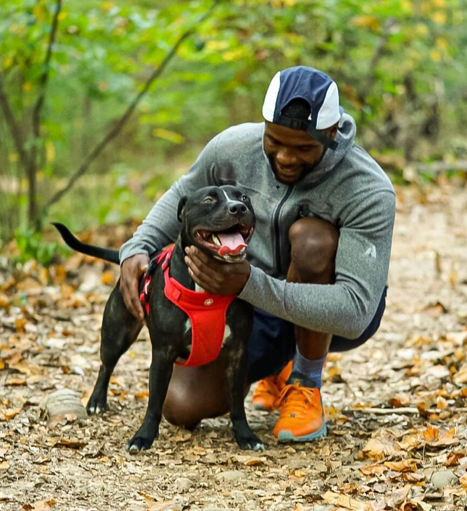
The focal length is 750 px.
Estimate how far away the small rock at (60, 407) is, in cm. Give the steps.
Endpoints: (39, 407), (85, 407)
True span ≈ 21.7 cm
Span in pixels = 85 - 39 = 46 px
Depth = focal length × true span / span in pixels = 750 × 21.7 / 46 = 353.8 cm
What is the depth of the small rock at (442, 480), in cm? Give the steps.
Endpoints: (430, 482), (455, 474)
True span ≈ 9.4 cm
Span in pixels = √((455 - 430)² + (482 - 474)²) = 26 px
Depth = focal length × true span / span in pixels = 750 × 9.4 / 26 = 271.2 cm
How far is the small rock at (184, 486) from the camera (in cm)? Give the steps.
Endpoints: (174, 484), (192, 484)
True span ≈ 7.2 cm
Span in pixels = 192 - 174 = 18 px
Depth = focal length × true span / span in pixels = 750 × 7.2 / 18 = 300.0 cm
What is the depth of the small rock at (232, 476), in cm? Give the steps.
Endpoints: (216, 477), (244, 474)
True span ≈ 11.3 cm
Span in pixels = √((244 - 216)² + (477 - 474)²) = 28 px
Depth = focal length × true span / span in pixels = 750 × 11.3 / 28 = 302.7 cm
